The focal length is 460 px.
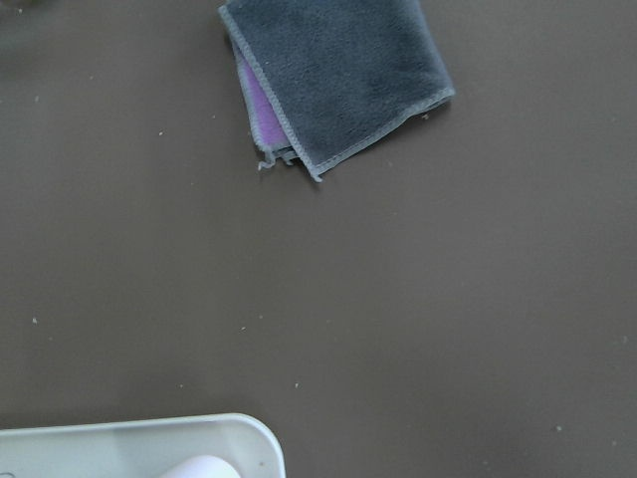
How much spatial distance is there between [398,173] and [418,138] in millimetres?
26

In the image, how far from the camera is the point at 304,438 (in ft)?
1.015

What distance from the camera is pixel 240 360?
1.047ft

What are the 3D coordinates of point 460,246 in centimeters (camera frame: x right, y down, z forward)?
(8.9, 0.6, 29.2)

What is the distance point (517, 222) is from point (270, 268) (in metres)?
0.162

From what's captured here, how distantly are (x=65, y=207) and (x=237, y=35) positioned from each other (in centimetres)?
18.2

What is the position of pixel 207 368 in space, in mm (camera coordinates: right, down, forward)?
(-79, 92, 324)

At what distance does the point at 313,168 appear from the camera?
0.991 feet

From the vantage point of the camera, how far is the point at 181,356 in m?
0.328

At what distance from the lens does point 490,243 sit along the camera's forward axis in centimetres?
28.9

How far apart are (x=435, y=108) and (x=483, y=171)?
51 millimetres

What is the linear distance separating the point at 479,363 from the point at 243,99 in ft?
0.774

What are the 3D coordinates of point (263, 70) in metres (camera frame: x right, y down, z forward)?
(-0.038, -0.112, 0.308)

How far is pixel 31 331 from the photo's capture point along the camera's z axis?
1.153 ft

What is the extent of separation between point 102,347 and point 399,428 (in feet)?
0.724

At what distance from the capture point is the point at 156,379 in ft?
1.085

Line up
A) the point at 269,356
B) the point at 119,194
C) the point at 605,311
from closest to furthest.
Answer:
the point at 605,311 < the point at 269,356 < the point at 119,194

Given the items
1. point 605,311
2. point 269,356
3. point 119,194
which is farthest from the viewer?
point 119,194

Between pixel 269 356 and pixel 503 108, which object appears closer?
pixel 503 108

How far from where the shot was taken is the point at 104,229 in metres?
0.341

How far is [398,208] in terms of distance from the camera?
0.985 ft

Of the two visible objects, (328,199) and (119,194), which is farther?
(119,194)

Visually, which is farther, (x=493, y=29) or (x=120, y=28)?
(x=120, y=28)
